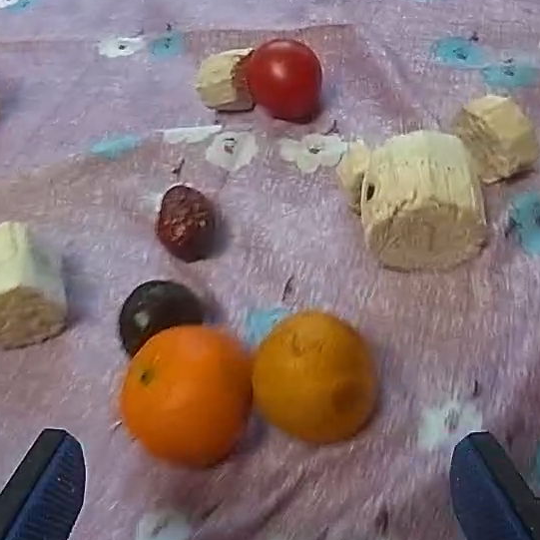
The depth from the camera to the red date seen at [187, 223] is 18.9 centimetres.
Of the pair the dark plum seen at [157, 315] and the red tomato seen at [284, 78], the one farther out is the red tomato.
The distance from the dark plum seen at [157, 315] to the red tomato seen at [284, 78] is 10.4 centimetres.
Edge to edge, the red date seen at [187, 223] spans 2.0 centimetres.
